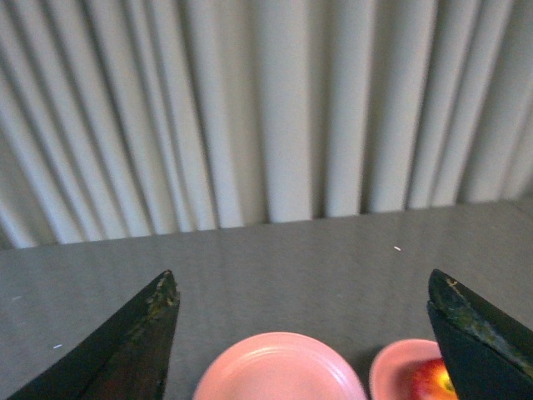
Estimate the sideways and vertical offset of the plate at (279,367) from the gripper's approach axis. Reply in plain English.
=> Move 9 mm right and 330 mm down.
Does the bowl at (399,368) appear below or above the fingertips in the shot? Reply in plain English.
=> The bowl at (399,368) appears below the fingertips in the shot.
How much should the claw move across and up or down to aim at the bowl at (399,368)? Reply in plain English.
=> Adjust 151 mm right and 298 mm down.
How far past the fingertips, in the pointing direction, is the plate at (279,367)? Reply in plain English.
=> 191 mm or so.
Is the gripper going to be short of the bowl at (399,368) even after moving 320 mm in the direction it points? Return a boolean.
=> false
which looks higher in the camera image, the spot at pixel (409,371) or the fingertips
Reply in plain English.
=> The fingertips are higher in the camera image.
